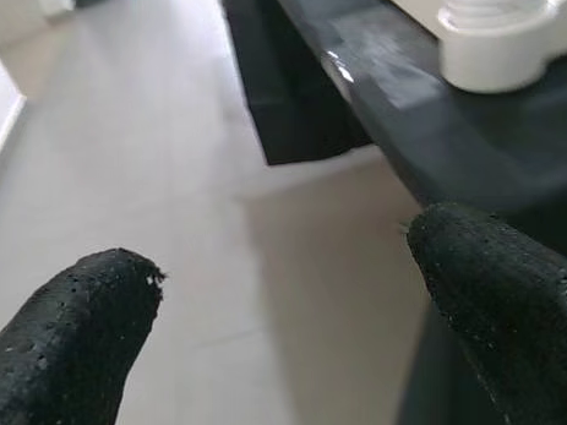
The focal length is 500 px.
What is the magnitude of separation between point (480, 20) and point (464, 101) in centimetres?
4.6

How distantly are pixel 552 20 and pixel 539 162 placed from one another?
0.271 ft

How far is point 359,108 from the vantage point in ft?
1.063

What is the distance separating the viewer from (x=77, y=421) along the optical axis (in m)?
0.068

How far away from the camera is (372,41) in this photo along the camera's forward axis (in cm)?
37.2

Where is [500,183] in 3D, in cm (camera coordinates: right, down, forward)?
(10.2, -1.4, 23.8)

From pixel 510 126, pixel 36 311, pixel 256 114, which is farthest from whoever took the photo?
pixel 256 114

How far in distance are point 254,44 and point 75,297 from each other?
2.999 ft

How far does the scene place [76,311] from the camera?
0.074 meters

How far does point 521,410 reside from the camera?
74mm

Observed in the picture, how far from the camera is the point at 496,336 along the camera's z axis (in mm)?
78

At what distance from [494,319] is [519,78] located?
0.783 feet

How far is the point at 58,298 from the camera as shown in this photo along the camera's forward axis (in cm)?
7.5

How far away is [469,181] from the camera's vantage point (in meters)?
0.244

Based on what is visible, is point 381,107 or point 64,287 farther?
point 381,107

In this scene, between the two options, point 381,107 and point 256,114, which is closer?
point 381,107

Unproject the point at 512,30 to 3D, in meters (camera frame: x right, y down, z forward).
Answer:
(0.116, -0.093, 0.256)

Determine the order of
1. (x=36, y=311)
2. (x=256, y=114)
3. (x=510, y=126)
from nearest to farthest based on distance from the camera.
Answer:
(x=36, y=311) → (x=510, y=126) → (x=256, y=114)

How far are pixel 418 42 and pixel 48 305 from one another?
33.3 cm

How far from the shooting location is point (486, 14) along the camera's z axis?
0.842 ft

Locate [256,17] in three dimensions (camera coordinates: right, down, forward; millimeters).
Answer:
(-48, -346, 882)
